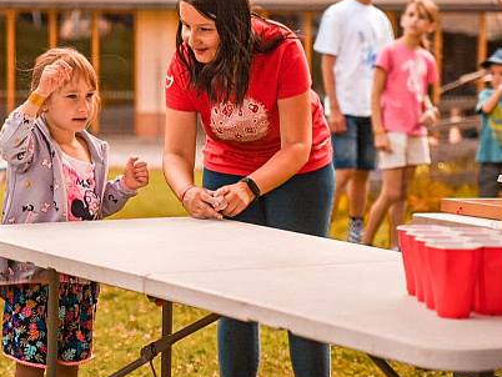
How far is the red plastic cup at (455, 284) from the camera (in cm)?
187.7
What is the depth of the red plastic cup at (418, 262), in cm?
207.8
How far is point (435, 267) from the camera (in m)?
1.984
